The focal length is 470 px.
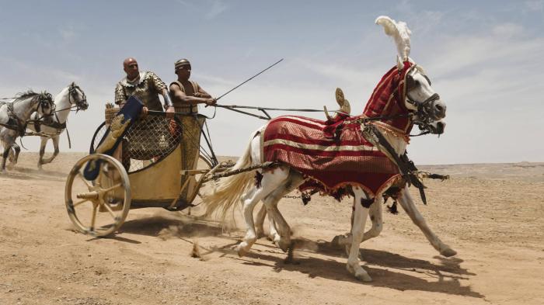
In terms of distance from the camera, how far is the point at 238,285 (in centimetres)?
457

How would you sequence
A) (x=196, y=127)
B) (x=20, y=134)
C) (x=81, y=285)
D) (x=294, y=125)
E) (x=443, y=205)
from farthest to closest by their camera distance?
1. (x=20, y=134)
2. (x=443, y=205)
3. (x=196, y=127)
4. (x=294, y=125)
5. (x=81, y=285)

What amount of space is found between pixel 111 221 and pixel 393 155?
190 inches

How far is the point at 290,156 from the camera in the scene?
18.6 feet

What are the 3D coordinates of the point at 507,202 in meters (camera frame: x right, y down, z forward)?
(6.08, 1.30, 12.12)

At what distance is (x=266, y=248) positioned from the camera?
670cm

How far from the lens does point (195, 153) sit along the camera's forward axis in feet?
22.8

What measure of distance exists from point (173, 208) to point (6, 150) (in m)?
10.4

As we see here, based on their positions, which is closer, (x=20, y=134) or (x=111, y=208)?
(x=111, y=208)

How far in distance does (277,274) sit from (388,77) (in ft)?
8.46

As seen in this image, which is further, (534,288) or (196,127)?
(196,127)

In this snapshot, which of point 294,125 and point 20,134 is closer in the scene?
point 294,125

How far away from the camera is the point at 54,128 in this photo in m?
15.4

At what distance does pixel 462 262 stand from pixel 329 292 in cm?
270

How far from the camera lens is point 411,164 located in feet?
19.8

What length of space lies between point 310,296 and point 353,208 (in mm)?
1615

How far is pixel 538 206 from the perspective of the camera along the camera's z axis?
11383mm

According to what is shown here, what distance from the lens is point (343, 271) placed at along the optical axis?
5668 millimetres

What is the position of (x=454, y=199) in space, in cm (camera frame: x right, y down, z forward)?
(498, 130, 1284)

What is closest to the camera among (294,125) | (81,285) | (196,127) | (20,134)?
(81,285)

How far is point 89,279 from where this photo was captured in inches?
169

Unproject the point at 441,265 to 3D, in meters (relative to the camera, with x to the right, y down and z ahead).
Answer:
(2.26, 1.50, 6.27)

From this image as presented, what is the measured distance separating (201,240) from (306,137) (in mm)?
2381
